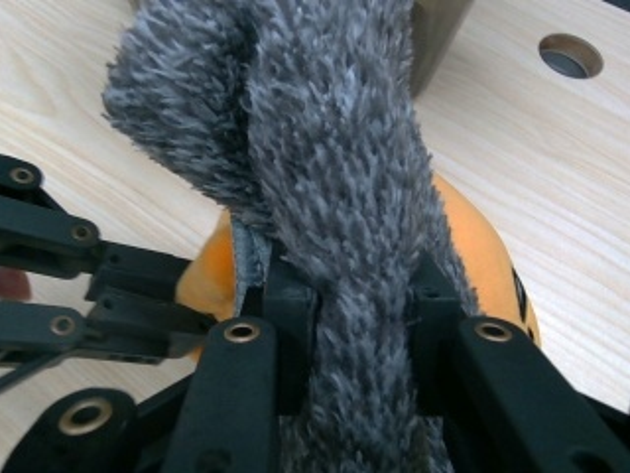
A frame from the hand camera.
### the depth at point (558,58)?
~0.343 m

### Does the camera see point (345,223) at a greater distance than point (101,123)? (yes/no)
No

### Point (347,97): more than 0.18 m from the lens or not? (yes/no)
No

### What's the distance between point (48,125) and point (101,123)?
~0.033 m

